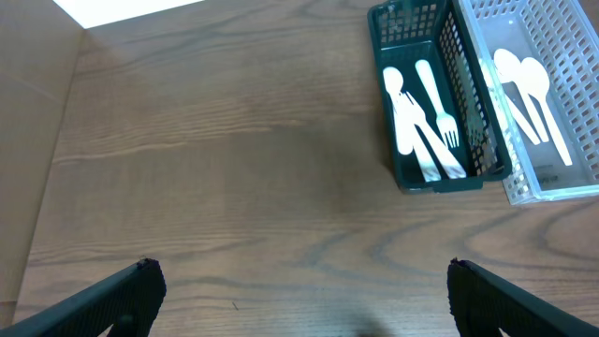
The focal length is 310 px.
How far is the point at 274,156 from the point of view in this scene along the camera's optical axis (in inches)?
19.67

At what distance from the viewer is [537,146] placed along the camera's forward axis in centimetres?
42.1

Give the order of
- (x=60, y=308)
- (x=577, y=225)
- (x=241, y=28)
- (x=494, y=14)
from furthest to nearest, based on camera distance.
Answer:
(x=241, y=28) → (x=494, y=14) → (x=577, y=225) → (x=60, y=308)

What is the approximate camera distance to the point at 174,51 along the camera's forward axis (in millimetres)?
627

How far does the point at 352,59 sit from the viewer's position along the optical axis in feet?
1.755

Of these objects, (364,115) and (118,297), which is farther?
(364,115)

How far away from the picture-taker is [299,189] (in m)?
0.472

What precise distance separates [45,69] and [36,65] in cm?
1.9

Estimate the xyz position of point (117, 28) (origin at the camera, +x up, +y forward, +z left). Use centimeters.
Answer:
(32.1, 68.8, 42.1)

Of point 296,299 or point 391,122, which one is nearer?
point 391,122

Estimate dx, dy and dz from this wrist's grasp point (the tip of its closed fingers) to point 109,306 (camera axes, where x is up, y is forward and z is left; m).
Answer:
(0.001, -0.023, 0.045)

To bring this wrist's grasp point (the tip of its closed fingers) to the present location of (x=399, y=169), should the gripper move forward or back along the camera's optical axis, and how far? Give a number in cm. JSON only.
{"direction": "forward", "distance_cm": 27.2}

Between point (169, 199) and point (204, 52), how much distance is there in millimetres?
303

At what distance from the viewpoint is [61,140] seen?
1.988 ft

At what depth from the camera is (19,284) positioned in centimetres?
51.7

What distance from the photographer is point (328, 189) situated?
1.521 ft

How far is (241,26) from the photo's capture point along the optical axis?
2.012 feet

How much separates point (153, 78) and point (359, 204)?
0.482 m

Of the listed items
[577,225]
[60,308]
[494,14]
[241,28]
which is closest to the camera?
[60,308]

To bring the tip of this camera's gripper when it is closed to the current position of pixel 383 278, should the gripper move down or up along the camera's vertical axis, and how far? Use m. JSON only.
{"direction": "down", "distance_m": 0.113}

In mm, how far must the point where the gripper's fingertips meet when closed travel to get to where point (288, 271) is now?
357

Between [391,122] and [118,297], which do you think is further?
[391,122]

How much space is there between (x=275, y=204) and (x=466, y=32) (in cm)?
36.4

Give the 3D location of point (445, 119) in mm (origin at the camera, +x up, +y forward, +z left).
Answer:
(74, 452, -215)

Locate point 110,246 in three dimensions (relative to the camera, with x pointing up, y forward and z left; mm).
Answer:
(-130, 503, 318)

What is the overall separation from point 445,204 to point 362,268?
0.146 metres

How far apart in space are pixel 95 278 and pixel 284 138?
0.384 metres
